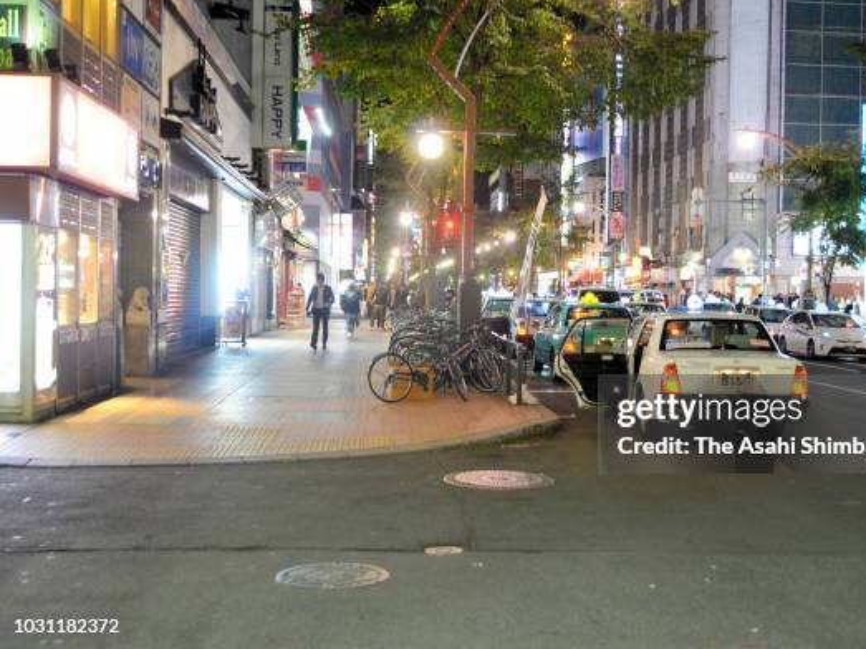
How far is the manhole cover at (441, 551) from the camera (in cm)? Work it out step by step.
Endpoints: (423, 550), (464, 550)
Real size ≈ 27.9 cm
Size in pixels = 464 − 423 = 41 px
Focal length ≈ 1030 px
Depth = focal length × real size / size in pixels = 1030 × 27.9 / 41 = 700.9 cm
